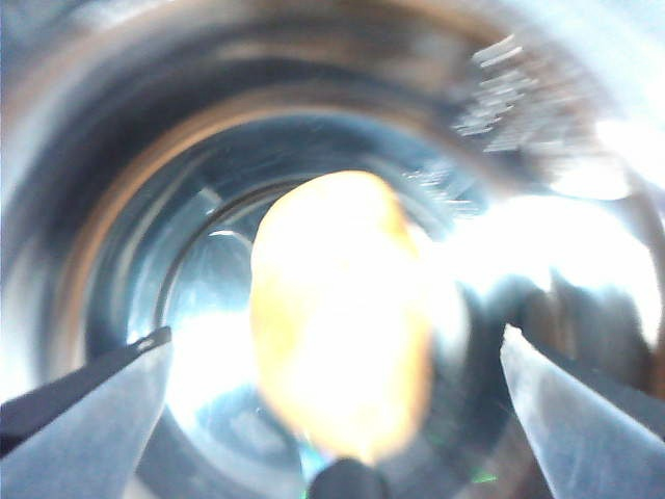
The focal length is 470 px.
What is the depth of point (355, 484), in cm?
13.2
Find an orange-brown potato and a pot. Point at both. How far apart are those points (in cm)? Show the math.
Orange-brown potato: at (339, 312), depth ≈ 13.6 cm
Pot: at (114, 208), depth ≈ 17.9 cm
Difference in the image plane ≈ 9.2 cm
Depth difference = 17.9 - 13.6 = 4.3 cm
Total distance = √(difference in the image plane² + depth difference²) = √(9.2² + 4.3²) = 10.2 cm
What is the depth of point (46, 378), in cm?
16.7
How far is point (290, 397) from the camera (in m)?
0.14
